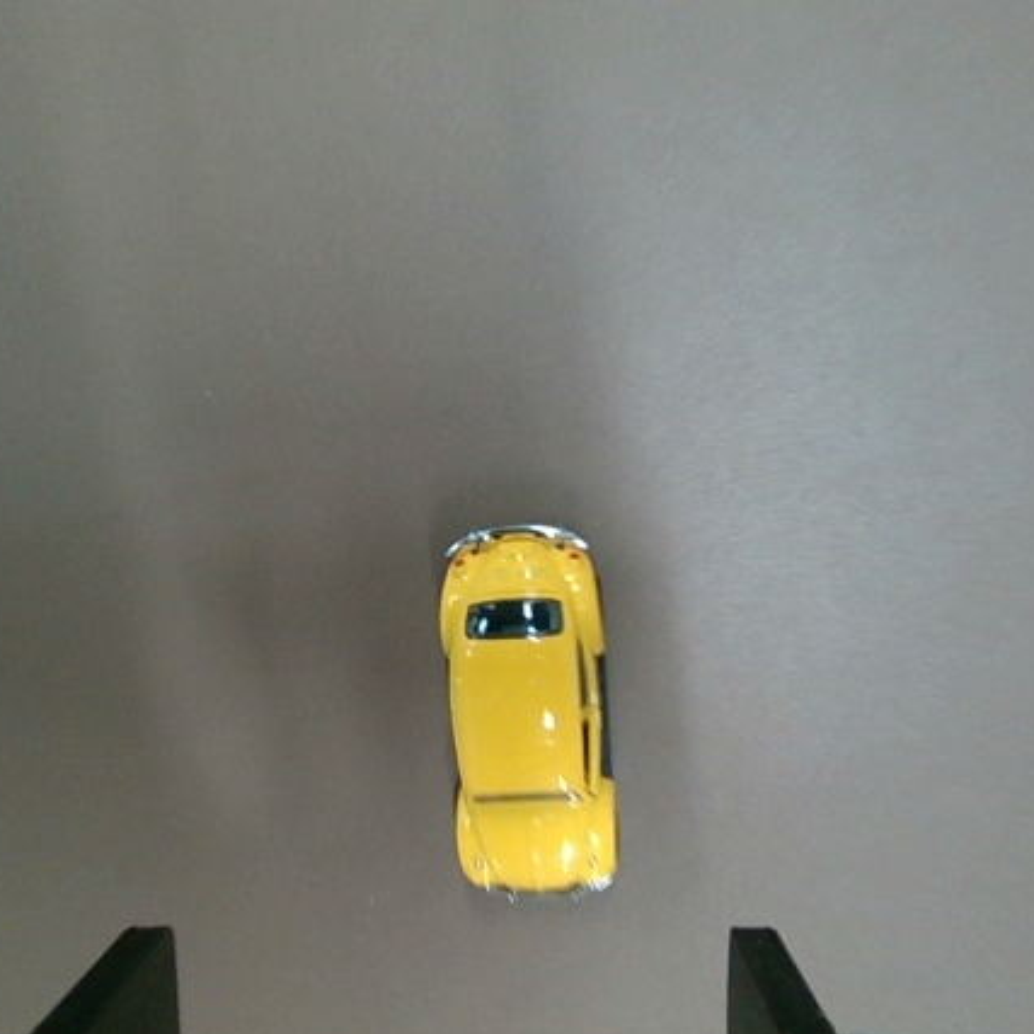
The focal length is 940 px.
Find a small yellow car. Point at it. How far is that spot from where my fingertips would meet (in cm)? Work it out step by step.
Where the fingertips would meet: pixel (454, 946), depth ≈ 16.4 cm
Small yellow car: pixel (536, 810), depth ≈ 25.5 cm
Forward = object depth - fingertip depth = 25.5 - 16.4 = 9.1 cm
Right of the fingertips ≈ 1.7 cm
Down from the fingertips ≈ -0.3 cm
Distance = sqrt(forward^2 + right^2 + down^2) = sqrt(9.1^2 + 1.7^2 + (-0.3)^2) = 9.3 cm
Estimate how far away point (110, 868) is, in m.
0.31
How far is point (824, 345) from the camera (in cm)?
26.0
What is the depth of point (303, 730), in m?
0.29
